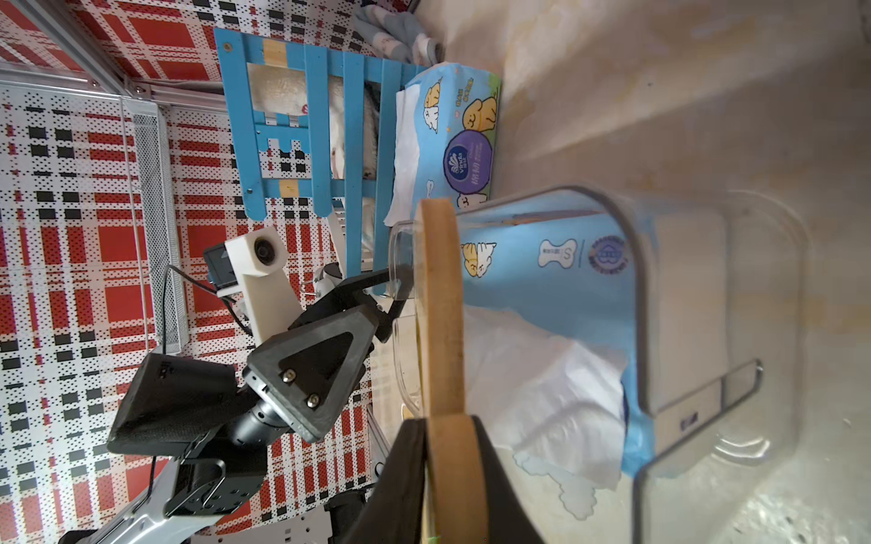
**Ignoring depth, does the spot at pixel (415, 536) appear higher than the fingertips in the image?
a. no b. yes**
a.

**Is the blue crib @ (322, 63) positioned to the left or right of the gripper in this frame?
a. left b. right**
a.

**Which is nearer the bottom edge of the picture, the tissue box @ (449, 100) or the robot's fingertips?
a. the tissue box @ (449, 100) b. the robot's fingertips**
b.

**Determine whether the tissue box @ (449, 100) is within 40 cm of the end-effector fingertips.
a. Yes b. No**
a.

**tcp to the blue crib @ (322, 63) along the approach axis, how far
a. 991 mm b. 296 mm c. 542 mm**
b.

